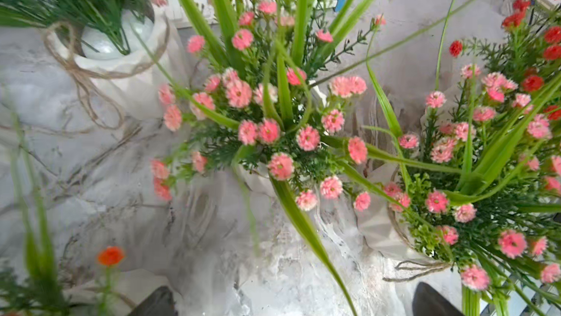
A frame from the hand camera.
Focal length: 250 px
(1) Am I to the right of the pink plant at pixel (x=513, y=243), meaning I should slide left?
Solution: no
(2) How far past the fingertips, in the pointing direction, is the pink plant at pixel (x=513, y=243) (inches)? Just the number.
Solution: 0.7
